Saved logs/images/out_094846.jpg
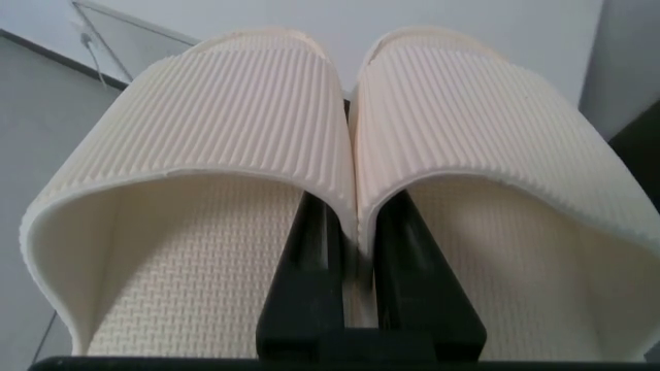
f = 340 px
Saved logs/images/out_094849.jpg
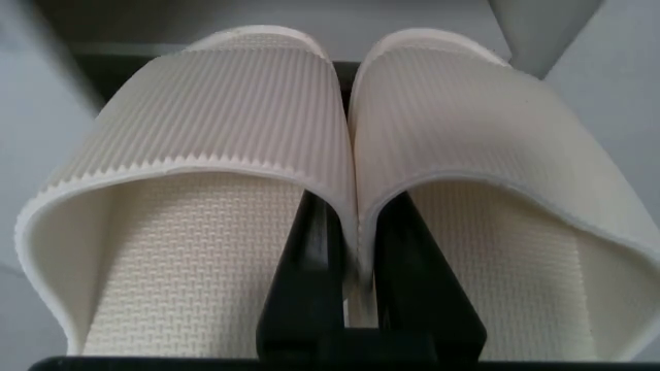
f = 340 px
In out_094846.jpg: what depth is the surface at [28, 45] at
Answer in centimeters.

117.9

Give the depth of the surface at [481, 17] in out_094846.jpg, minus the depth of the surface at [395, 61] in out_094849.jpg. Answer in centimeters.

20.3

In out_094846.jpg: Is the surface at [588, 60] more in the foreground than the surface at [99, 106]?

yep

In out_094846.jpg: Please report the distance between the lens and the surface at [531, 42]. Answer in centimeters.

39.9

